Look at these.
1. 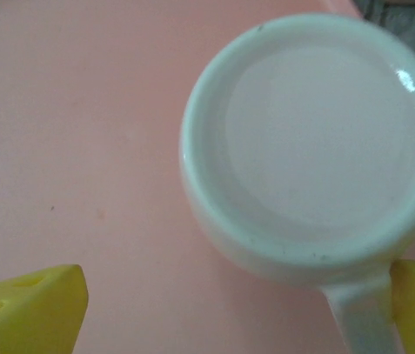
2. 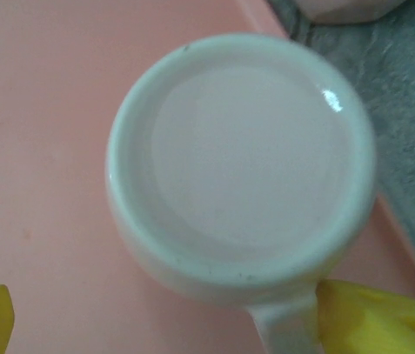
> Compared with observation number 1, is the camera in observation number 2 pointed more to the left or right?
Right.
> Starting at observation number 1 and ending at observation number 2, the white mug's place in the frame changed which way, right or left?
Left.
